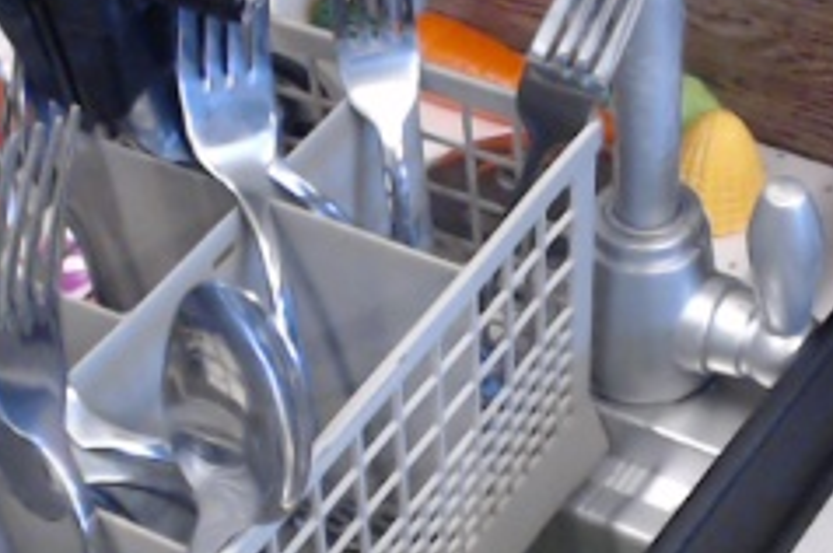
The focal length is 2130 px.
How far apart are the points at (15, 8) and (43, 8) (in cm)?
1.0
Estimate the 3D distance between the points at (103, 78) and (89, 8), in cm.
2.4
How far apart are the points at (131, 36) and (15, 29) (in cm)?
2.6
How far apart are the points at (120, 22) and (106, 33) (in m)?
0.004
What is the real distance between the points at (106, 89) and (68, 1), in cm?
2.7
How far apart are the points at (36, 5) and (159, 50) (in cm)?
3.3
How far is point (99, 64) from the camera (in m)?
0.496
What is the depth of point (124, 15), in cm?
48.5
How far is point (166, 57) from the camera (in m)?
0.521
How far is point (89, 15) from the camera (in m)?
0.482
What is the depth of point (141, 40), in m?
0.511
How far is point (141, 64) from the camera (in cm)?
51.4
